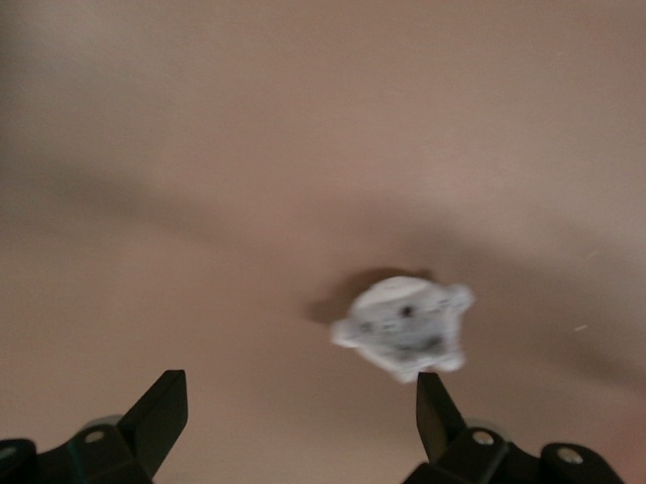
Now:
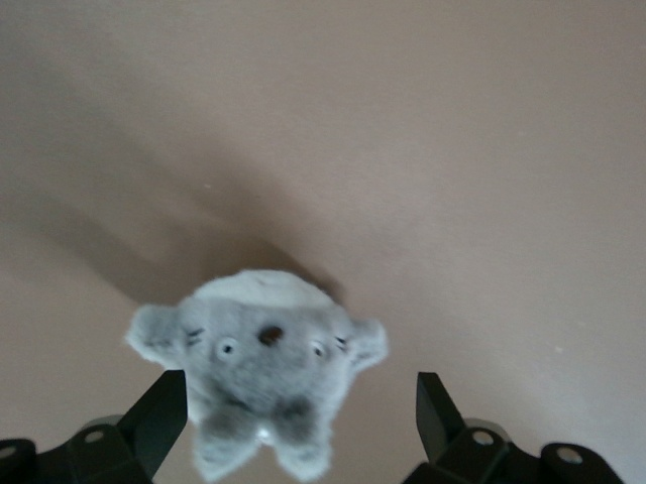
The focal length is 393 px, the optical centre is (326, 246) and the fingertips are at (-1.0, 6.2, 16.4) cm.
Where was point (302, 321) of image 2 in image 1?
[419, 299]
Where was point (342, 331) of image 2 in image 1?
[440, 297]
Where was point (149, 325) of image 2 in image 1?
[342, 330]
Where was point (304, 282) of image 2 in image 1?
[410, 278]
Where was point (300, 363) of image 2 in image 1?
[427, 320]
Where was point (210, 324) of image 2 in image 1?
[373, 318]
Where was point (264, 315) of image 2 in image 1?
[399, 304]
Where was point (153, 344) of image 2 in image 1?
[350, 337]
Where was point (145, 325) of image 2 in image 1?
[340, 330]
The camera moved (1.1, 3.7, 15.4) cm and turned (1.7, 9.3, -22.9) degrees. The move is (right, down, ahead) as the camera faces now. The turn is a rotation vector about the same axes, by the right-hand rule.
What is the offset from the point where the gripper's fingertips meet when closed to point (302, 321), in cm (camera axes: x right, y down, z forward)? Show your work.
Same point in image 1: (419, 299)
Lens distortion: small, but the point shifts too little to triangulate reliably
Depth ≈ 17.2 cm
Right of the camera = (x − centre x) × depth / focal length = (302 − 326) × 17.2 / 393 = -1.1 cm
Down from the camera = (y − centre y) × depth / focal length = (321 − 246) × 17.2 / 393 = 3.3 cm
Offset = (right, down, depth) − fingertips = (-1.1, 3.3, 17.2) − (-1.0, 6.2, 16.4) = (-0.1, -2.9, 0.8) cm
Would closing now pinch that exact spot? no
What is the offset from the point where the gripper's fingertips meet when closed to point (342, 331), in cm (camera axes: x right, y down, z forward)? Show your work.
Same point in image 1: (440, 297)
Lens distortion: small
With the camera's turn undone = (440, 297) rotated by (-1.7, -9.3, 22.9) degrees = (345, 334)
Disparity in x = 345 − 342 = 3 px, too small to triangulate
Depth ≈ 18.0 cm
Right of the camera = (x − centre x) × depth / focal length = (342 − 326) × 18.0 / 393 = 0.7 cm
Down from the camera = (y − centre y) × depth / focal length = (331 − 246) × 18.0 / 393 = 3.9 cm
Offset = (right, down, depth) − fingertips = (0.7, 3.9, 18.0) − (-1.0, 6.2, 16.4) = (1.7, -2.3, 1.6) cm
Would closing now pinch that exact spot? no
